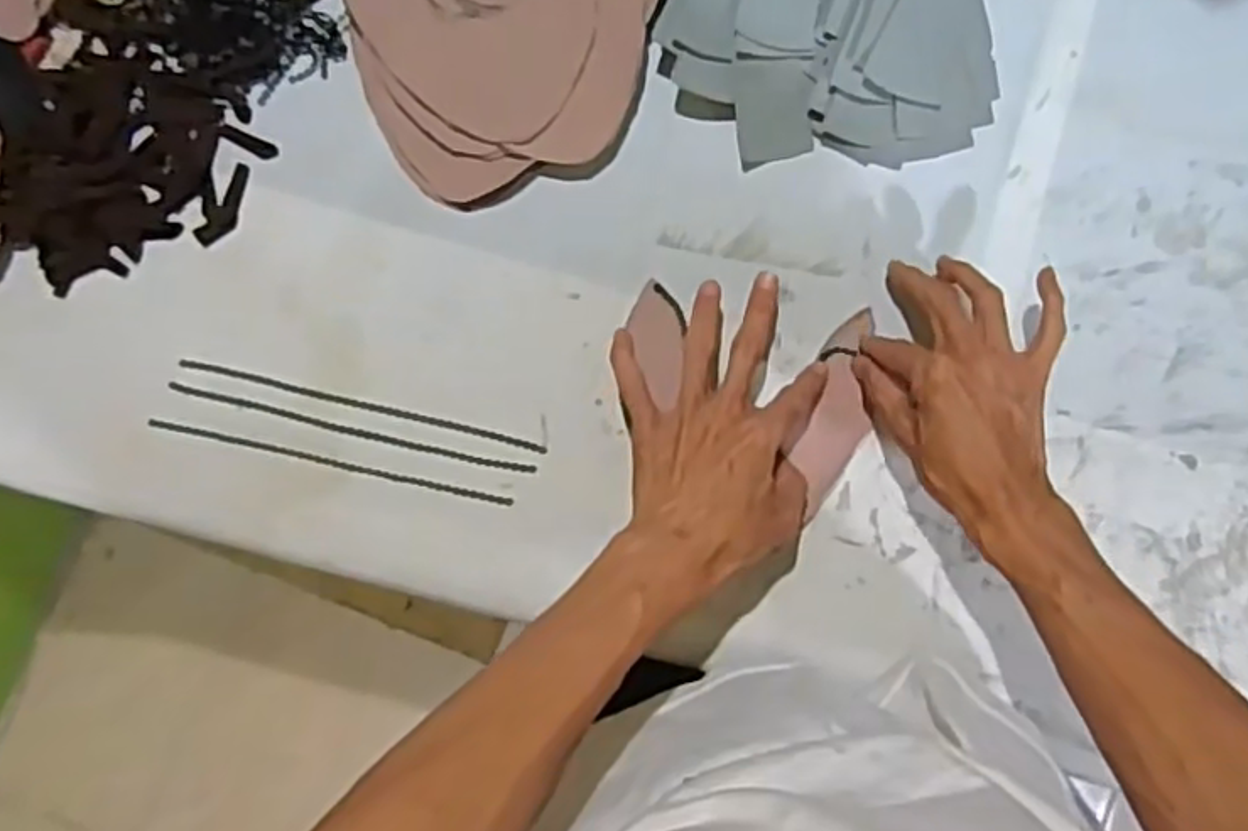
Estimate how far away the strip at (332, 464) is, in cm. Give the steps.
Endpoints: (149, 421), (513, 503)
True span ≈ 23.7 cm
Span in the image = sqrt((513 - 149)^2 + (503 - 421)^2) = 373 px
Focal length ≈ 990 px
Depth = focal length * true span / span in the image = 990 * 23.7 / 373 = 62.9 cm
